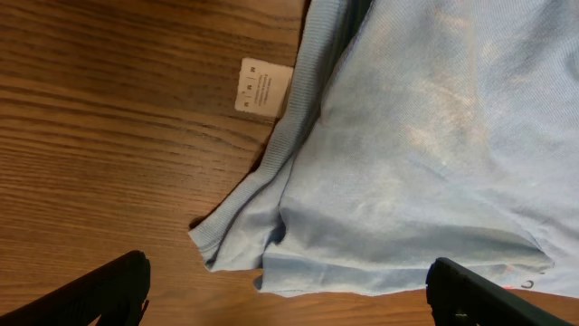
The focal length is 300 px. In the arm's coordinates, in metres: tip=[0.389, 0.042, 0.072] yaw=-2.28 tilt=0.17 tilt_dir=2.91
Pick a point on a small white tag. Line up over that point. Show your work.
Small white tag: pixel (264, 76)
Where the gripper would land: (278, 142)
Gap right in the image ≈ -0.005 m
Gap up in the image ≈ 0.037 m
Image right, in the arm's axes = (cos(yaw), sin(yaw)) = (cos(-2.28), sin(-2.28)) = (-0.651, -0.759)
Image up, in the arm's axes = (-sin(yaw), cos(yaw)) = (0.759, -0.651)
Move = gap right × image right + gap up × image up = -0.005 × (-0.651, -0.759) + 0.037 × (0.759, -0.651) = (0.031, -0.020) m
Goal = tip + move = (0.389, 0.042) + (0.031, -0.020) = (0.420, 0.022) m
Distance to move = √(0.031² + (-0.020)²) = 0.037 m
Lined up already (within 0.02 m)? 0.037 ≥ 0.02, so no
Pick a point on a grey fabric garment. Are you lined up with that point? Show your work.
Grey fabric garment: pixel (431, 175)
Where the gripper would land: (278, 142)
Gap right in the image ≈ 0.096 m
Gap up in the image ≈ -0.027 m
Image right, in the arm's axes = (cos(yaw), sin(yaw)) = (cos(-2.28), sin(-2.28)) = (-0.651, -0.759)
Image up, in the arm's axes = (-sin(yaw), cos(yaw)) = (0.759, -0.651)
Move = gap right × image right + gap up × image up = 0.096 × (-0.651, -0.759) + (-0.027) × (0.759, -0.651) = (-0.083, -0.055) m
Goal = tip + move = (0.389, 0.042) + (-0.083, -0.055) = (0.306, -0.013) m
Distance to move = √((-0.083)² + (-0.055)²) = 0.100 m
Lined up (within 0.02 m)? 0.100 ≥ 0.02, so no
